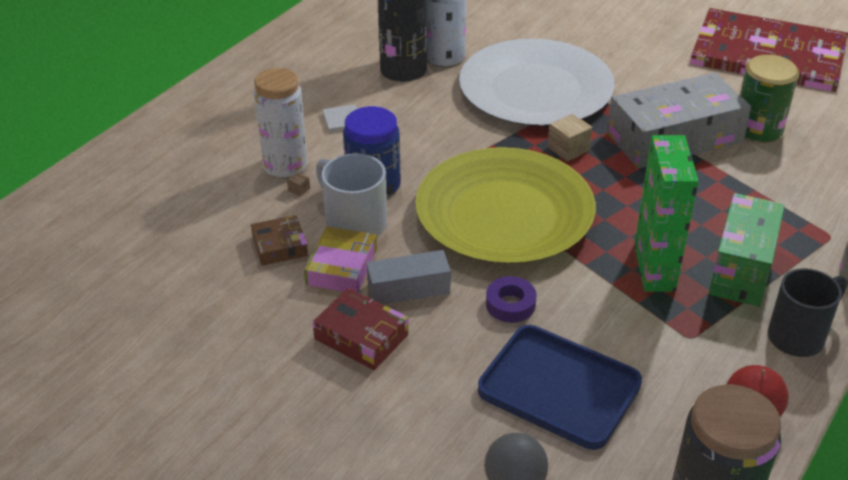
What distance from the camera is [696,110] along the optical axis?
1561 mm

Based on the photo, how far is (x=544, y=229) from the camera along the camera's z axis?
1463 mm

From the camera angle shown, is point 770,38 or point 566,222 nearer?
point 566,222

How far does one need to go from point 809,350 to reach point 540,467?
0.39 meters

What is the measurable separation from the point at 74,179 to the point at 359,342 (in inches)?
21.55

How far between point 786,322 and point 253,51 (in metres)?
0.97

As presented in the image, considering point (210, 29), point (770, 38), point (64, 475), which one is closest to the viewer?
point (64, 475)

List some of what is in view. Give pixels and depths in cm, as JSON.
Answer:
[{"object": "mug", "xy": [354, 204], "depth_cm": 141.0}, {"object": "cube", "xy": [298, 184], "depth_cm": 151.2}]

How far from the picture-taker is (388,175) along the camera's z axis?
1493mm

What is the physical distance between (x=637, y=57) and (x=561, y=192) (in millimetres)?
395

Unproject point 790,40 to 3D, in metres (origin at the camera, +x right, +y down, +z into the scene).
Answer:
(0.598, -0.325, 1.789)

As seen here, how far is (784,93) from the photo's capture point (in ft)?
5.09

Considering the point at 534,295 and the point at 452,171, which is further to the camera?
the point at 452,171

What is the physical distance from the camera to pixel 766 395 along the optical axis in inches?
46.44

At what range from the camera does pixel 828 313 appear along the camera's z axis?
1.25 m

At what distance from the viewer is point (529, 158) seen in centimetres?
155.3

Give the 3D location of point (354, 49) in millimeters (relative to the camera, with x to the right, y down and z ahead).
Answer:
(-115, -315, 1812)

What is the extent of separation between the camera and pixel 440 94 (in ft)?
5.62
